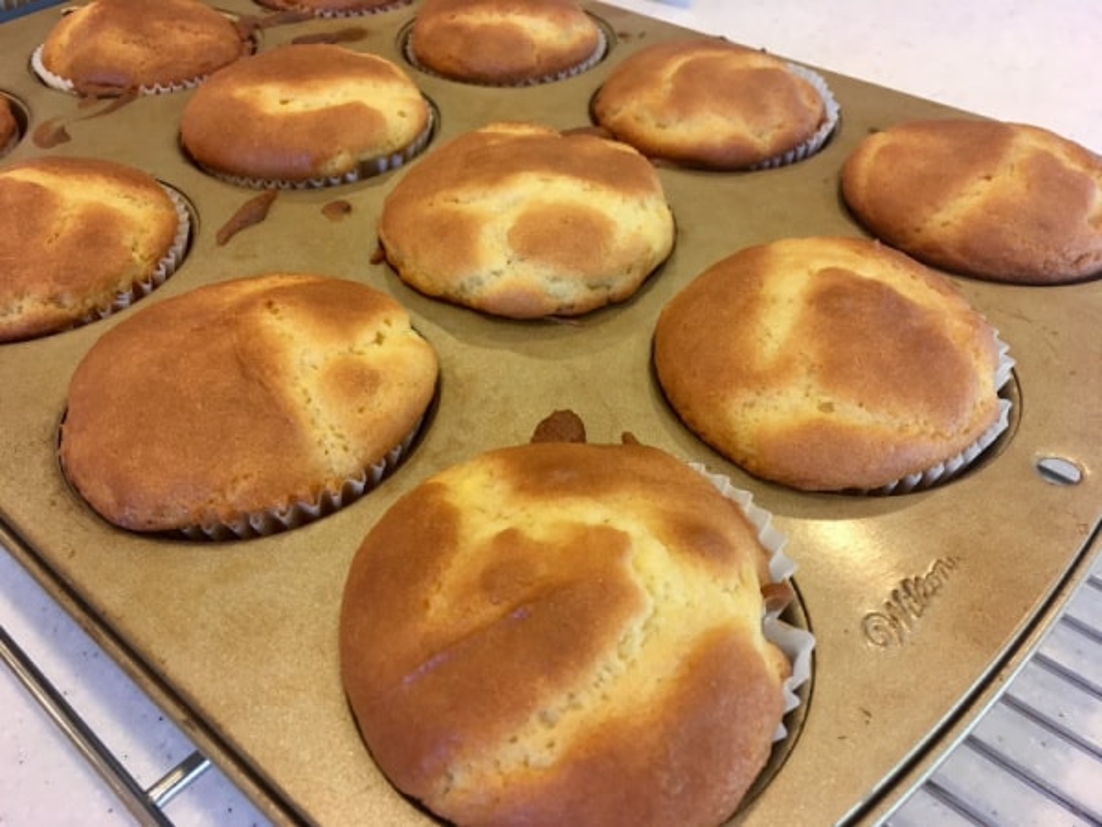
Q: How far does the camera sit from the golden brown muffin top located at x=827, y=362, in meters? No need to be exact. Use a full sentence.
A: In this image, the depth of the golden brown muffin top located at x=827, y=362 is roughly 0.24 m.
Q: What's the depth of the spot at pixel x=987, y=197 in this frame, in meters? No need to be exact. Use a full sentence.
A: The range from the camera to the spot at pixel x=987, y=197 is 0.28 m.
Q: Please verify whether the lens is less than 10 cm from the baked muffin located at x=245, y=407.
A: No
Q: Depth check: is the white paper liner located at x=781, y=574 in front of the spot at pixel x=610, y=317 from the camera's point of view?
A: Yes
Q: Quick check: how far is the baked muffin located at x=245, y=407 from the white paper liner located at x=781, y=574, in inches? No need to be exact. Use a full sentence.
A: The baked muffin located at x=245, y=407 and the white paper liner located at x=781, y=574 sit about 4 in from each other.
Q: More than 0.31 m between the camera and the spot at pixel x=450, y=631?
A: No
